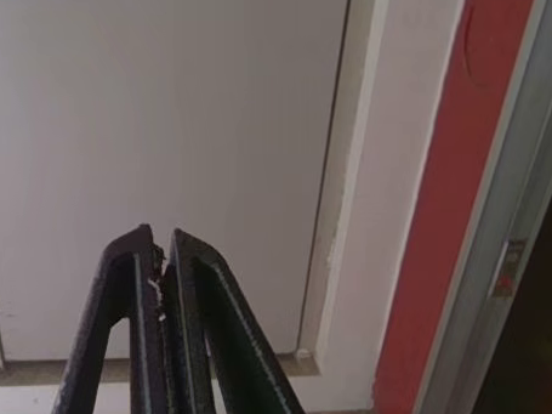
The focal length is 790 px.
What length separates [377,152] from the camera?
3.695 feet

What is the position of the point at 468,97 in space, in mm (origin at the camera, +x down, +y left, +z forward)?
(-123, -212, 1006)

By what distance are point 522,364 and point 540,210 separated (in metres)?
0.27

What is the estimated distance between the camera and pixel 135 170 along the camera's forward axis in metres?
1.12

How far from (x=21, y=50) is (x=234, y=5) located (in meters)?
0.27

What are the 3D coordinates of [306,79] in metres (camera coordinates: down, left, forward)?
(-0.165, -0.031, 1.087)

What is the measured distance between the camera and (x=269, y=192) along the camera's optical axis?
3.865ft

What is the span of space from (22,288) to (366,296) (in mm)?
538

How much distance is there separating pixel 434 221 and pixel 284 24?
0.32 metres

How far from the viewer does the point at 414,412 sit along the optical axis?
1.18 meters

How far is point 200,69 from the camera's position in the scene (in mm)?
1051

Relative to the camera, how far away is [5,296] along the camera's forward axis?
1.21 m

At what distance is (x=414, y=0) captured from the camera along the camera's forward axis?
1.01 meters

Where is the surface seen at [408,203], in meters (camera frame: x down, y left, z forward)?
(-0.003, -0.174, 1.180)

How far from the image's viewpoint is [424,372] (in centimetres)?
113.9

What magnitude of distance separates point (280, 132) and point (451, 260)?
27.8cm

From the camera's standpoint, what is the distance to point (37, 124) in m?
1.05
